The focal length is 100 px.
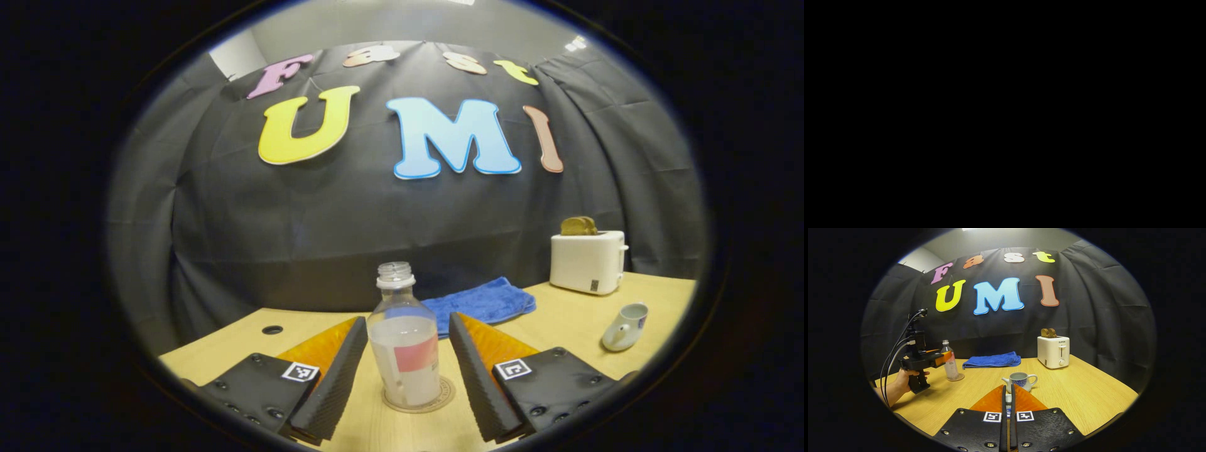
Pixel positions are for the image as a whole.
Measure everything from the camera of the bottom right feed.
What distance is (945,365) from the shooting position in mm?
370

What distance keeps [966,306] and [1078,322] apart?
86.1cm

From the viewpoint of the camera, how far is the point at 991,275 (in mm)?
633

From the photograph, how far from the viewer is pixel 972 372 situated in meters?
0.48

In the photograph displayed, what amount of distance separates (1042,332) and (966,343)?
21.50 inches

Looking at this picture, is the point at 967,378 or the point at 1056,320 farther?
the point at 1056,320

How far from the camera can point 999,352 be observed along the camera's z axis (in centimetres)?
69.4

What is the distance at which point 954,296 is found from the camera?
2.128ft

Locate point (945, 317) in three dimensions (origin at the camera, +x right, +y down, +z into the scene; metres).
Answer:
(-0.510, -0.238, 0.685)

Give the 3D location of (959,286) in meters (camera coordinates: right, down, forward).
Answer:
(-0.412, -0.543, 0.647)

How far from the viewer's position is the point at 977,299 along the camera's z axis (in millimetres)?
656

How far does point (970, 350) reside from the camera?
715 millimetres

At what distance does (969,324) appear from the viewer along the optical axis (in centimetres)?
68.3

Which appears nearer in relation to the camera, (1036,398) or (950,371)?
(1036,398)

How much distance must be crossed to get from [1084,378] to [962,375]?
553 millimetres

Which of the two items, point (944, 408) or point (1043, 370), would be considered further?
point (1043, 370)

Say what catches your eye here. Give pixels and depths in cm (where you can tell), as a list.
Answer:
- folded blue towel (992, 360): 58.2 cm
- bottle (950, 361): 37.2 cm
- wooden table (1081, 392): 20.7 cm
- small teapot lid (1008, 398)
- white teapot (1019, 380): 26.7 cm
- coaster (960, 378): 39.3 cm

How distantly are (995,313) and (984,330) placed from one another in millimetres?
157
